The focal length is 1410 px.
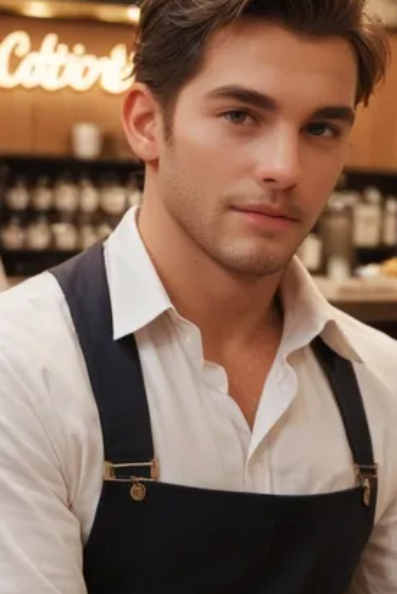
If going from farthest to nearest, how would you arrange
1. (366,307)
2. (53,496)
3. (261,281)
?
(366,307) → (261,281) → (53,496)

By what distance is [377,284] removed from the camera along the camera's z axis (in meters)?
7.32

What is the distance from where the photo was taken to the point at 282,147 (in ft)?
5.29

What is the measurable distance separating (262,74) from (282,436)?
0.42 meters

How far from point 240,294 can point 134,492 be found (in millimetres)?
325

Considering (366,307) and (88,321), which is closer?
(88,321)

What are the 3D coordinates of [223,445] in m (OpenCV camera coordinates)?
(0.03, 0.17, 1.63)

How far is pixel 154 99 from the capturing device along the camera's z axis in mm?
1734

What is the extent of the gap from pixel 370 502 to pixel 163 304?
355 mm

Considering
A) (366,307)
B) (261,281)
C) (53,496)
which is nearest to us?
(53,496)

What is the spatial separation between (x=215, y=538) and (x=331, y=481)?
0.63 ft

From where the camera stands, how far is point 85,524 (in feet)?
5.01

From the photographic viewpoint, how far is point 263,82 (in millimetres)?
1616

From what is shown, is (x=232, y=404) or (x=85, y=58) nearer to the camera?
(x=232, y=404)

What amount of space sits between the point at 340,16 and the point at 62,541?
2.25ft

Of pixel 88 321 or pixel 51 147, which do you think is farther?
pixel 51 147

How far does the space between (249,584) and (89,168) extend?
636 cm

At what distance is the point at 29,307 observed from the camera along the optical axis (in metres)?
1.61

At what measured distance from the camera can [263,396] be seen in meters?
1.69

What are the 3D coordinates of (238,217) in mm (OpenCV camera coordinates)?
(46, -91, 1634)

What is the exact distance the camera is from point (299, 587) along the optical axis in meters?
1.62

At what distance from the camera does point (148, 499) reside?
1.53 metres

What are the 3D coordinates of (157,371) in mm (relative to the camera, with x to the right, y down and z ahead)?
(-47, 86, 1635)
